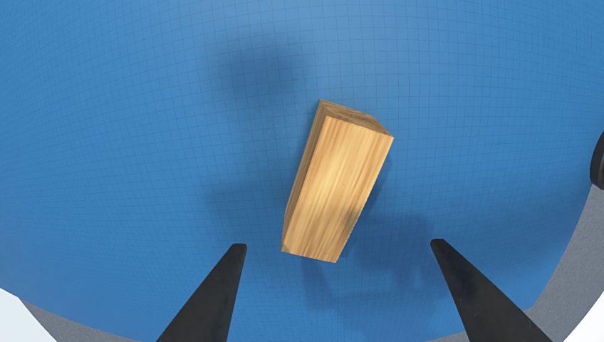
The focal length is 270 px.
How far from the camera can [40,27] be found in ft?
0.50

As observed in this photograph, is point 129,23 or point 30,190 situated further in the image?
point 30,190

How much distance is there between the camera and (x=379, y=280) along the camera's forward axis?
271 mm

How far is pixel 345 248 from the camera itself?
0.25m

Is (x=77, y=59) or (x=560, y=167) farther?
(x=560, y=167)

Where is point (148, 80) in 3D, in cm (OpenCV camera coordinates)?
(-12.3, -7.3, 18.4)

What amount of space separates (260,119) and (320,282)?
0.18 metres

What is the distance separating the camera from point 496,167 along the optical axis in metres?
0.21

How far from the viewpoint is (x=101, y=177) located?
22.2 cm

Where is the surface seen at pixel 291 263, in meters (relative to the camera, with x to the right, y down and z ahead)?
(-0.010, 0.092, 0.259)

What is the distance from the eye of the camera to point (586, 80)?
0.548 ft

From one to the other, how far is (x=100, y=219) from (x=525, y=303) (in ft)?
2.13

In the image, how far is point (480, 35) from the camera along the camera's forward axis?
0.541 ft

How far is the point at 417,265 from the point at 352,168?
177mm

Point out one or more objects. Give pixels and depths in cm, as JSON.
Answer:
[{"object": "block", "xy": [333, 181], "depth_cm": 15.9}]

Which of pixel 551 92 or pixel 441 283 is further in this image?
pixel 441 283

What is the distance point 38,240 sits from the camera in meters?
0.27

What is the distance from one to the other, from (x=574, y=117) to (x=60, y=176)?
580 millimetres
